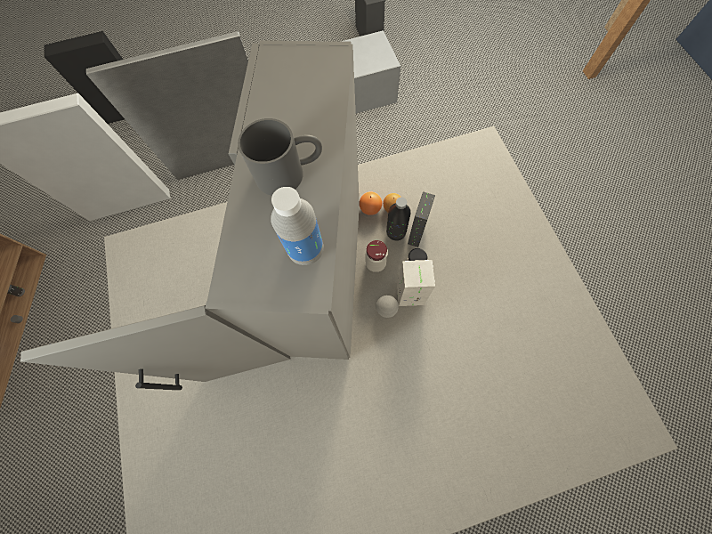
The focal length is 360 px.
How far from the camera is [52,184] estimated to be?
1893 mm

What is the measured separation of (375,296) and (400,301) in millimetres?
97

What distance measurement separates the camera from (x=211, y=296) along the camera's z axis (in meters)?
0.50

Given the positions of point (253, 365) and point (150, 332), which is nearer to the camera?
point (150, 332)

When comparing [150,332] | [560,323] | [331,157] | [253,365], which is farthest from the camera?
[560,323]

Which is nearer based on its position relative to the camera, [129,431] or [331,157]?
[331,157]

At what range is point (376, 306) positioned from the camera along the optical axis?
3.384ft

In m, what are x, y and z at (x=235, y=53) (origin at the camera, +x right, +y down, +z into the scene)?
(-0.565, -0.999, 1.686)

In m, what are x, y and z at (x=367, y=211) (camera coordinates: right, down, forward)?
(0.035, -0.176, 1.139)

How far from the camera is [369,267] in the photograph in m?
1.09

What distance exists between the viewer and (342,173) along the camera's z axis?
559 mm

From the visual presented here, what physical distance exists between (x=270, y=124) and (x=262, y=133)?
21 mm

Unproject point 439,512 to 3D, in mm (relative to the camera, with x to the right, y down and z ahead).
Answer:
(206, 608, 891)

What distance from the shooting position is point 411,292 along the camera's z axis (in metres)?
0.94

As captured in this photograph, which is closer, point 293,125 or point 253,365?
point 293,125

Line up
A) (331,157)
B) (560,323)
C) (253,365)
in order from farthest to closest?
(560,323), (253,365), (331,157)

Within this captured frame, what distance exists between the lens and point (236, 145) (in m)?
0.58

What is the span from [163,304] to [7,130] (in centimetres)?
124.9

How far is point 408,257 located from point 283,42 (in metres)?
0.58

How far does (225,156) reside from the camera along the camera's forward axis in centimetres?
225.8

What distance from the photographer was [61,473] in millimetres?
1754

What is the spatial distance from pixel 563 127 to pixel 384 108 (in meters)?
1.19
